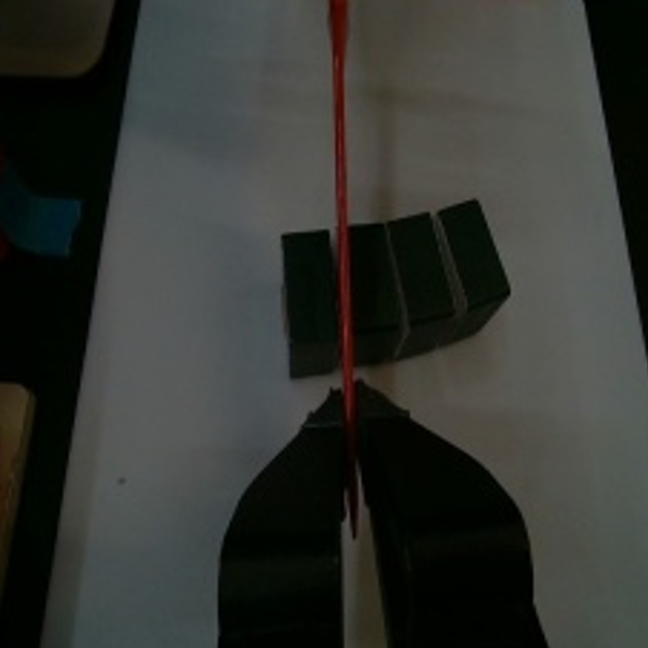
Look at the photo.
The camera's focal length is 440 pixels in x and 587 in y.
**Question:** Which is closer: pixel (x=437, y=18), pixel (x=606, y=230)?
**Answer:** Pixel (x=606, y=230).

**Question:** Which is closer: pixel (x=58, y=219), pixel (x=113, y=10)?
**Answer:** Pixel (x=58, y=219).

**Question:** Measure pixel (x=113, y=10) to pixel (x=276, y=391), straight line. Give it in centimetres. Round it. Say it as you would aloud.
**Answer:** Twenty-one centimetres.

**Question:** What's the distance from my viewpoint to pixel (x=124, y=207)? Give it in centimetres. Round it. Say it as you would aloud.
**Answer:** Twenty-three centimetres.

